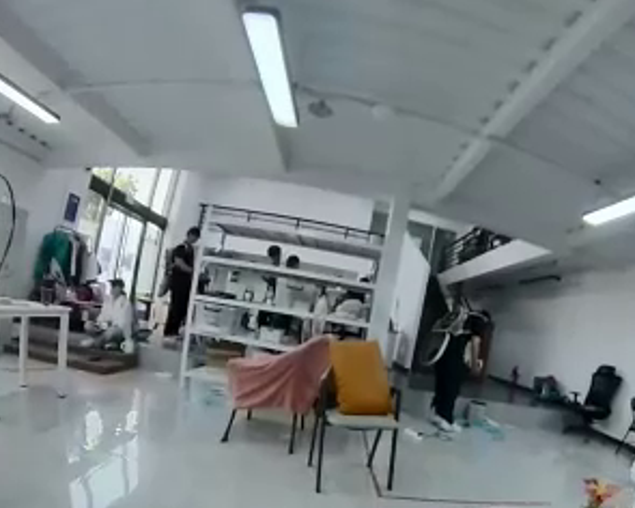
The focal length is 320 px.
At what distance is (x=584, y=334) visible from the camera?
399.7 cm

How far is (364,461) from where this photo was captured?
193.1cm

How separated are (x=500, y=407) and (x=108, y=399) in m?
4.41

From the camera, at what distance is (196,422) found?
91.48 inches

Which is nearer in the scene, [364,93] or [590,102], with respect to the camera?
[590,102]

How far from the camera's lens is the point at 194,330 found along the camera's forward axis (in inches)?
128.77

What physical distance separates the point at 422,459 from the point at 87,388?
3164mm

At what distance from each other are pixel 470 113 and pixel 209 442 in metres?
3.21

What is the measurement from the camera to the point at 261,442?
2.10 metres

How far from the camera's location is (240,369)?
2.15 m

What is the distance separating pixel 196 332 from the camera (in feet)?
10.69

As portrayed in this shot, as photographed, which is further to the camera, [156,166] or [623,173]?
[156,166]

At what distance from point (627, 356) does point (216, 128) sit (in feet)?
19.43

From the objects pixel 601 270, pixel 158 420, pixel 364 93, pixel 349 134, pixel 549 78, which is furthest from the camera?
pixel 601 270

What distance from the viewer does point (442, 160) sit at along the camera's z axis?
3.38m

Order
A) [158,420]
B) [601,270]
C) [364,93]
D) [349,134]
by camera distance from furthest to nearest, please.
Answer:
1. [601,270]
2. [349,134]
3. [364,93]
4. [158,420]

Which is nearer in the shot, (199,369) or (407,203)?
(199,369)

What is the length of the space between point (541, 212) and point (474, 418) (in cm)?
277.3

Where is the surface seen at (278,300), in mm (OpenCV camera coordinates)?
(-420, 481, 3542)

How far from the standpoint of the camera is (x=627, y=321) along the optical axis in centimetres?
331.0

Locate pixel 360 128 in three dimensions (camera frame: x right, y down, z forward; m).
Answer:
(0.381, -1.232, 3.258)

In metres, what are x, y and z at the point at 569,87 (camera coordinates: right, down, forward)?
(1.604, -1.290, 1.872)

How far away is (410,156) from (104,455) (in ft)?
12.05
